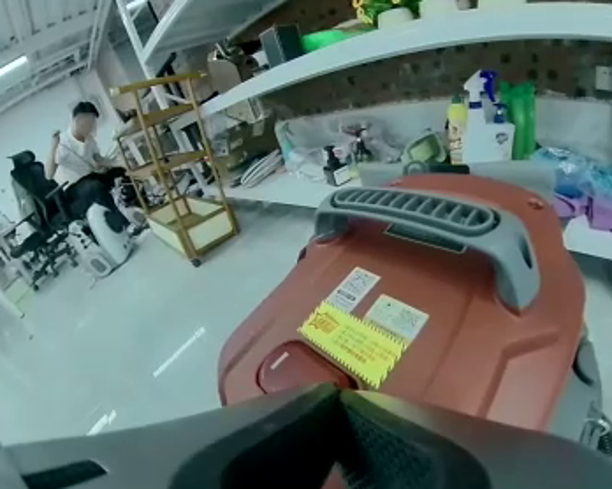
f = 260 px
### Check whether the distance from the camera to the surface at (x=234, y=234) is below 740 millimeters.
no

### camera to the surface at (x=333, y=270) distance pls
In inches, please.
Maybe 7.3 inches.

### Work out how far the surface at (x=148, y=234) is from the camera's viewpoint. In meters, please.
Roughly 1.915 meters from the viewpoint.

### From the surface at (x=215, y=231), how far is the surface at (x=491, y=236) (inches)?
Best guess: 51.0 inches.

